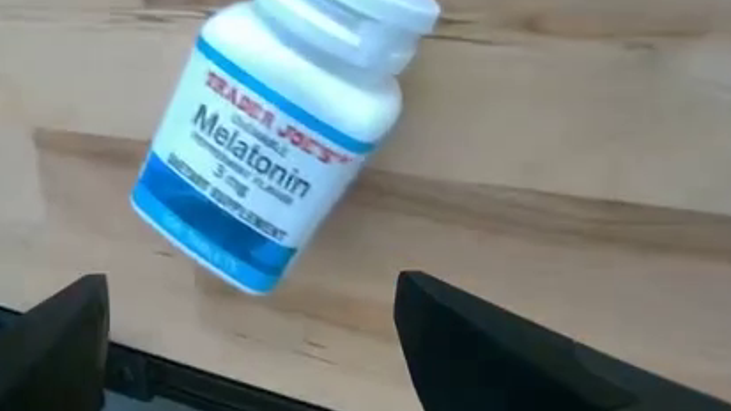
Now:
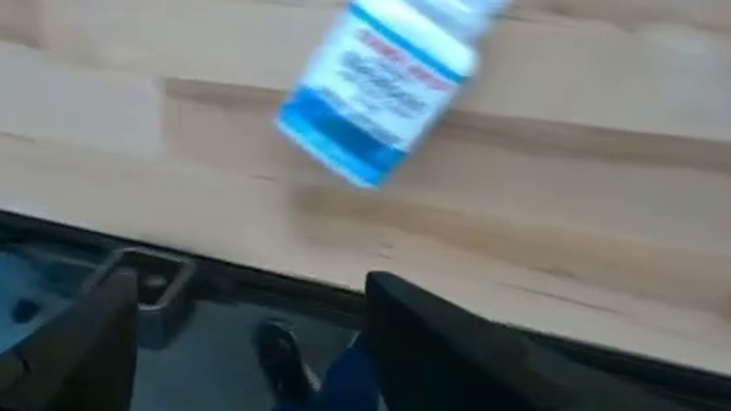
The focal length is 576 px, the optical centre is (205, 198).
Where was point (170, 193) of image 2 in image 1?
[63, 267]
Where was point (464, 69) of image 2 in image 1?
[365, 129]
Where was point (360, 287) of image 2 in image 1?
[292, 393]
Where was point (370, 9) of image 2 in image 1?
[223, 45]
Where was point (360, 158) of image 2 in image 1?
[235, 256]
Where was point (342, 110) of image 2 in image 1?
[201, 189]
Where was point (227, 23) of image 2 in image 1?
[91, 60]
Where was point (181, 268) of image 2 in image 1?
hidden
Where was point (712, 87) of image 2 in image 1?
out of view
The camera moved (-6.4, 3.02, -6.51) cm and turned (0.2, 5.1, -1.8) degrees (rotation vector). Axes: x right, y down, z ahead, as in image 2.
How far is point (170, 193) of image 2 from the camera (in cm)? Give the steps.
In image 1: (63, 267)
Lens distortion: small
Without the rotation = (63, 267) rotated by (-0.2, -5.1, 1.8) degrees = (5, 265)
Shift in x = 5 - 170 = -165 px
Pixels from centre = 5 - 205 = -200 px
Depth = (focal length * move right - pixels from centre * move ahead) / shift = (576 * (-6.4) - (-200) * (-6.51)) / (-165) = (-3686.4 - 1302) / (-165) = -4988.4 / (-165) = 30.2 cm
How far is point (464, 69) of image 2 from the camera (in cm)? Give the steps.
In image 1: (365, 129)
Lens distortion: small
Without the rotation = (365, 129) rotated by (-0.2, -5.1, 1.8) degrees = (313, 137)
Shift in x = 313 - 464 = -151 px
Pixels from centre = 313 - 205 = 108 px
Depth = (focal length * move right - pixels from centre * move ahead) / shift = (576 * (-6.4) - 108 * (-6.51)) / (-151) = (-3686.4 - (-703.08)) / (-151) = -2983.32 / (-151) = 19.8 cm
